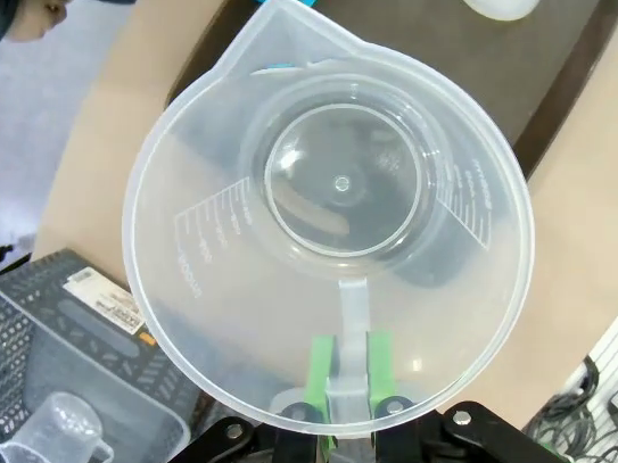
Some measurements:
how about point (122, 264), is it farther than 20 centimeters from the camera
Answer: yes
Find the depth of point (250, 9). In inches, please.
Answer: 12.2 inches
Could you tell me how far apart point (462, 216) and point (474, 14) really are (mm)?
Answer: 267 millimeters
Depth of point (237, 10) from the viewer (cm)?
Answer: 29.9 centimeters
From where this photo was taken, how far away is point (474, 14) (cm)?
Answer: 30.3 centimeters
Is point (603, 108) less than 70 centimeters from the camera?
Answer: yes
